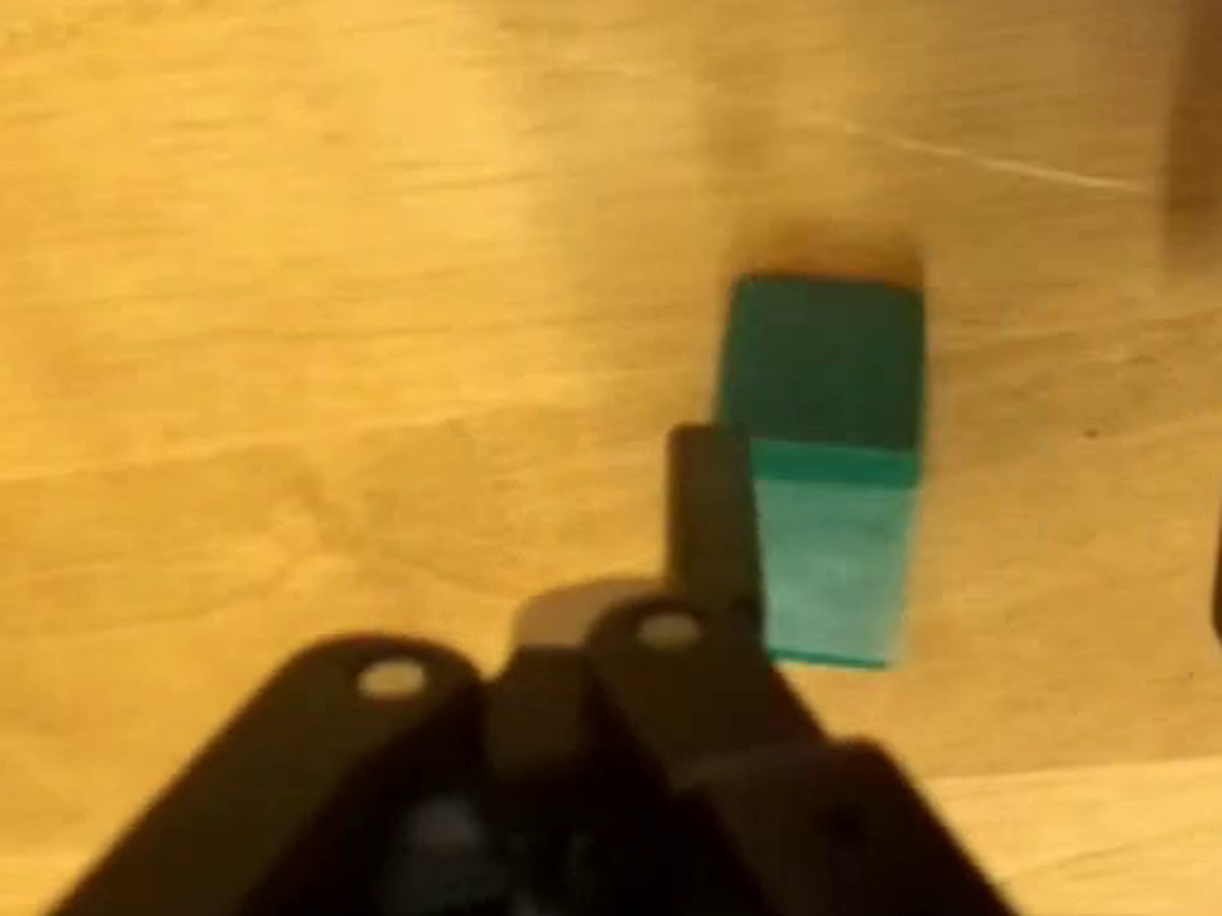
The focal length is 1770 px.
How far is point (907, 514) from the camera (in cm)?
19.5
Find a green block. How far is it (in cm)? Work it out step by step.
Position in the image: (825, 338)
Edges: (803, 658), (828, 280)
Apparent size = √((828 - 803)² + (658 - 280)²) = 379 px
Physical size ≈ 4.6 cm
Distance = focal length × physical size / apparent size = 1770 × 4.6 / 379 = 21.5 cm
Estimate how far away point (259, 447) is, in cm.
24.7
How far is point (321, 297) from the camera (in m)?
0.232
